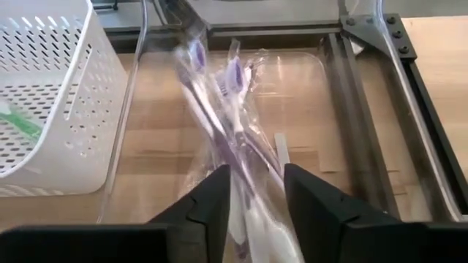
Query: Sliding the camera sideways to centre the white perforated basket at pixel (x=63, y=159), which way should it move, left or right?
Result: left
Query: As a diptych made by cutting this image in two, which panel omits the toothbrush at pixel (x=10, y=115), right or left?
Result: right
Query: If the robot shifts sideways to the camera's left, does it go toward or away from the white perforated basket at pixel (x=63, y=159)?
Result: toward
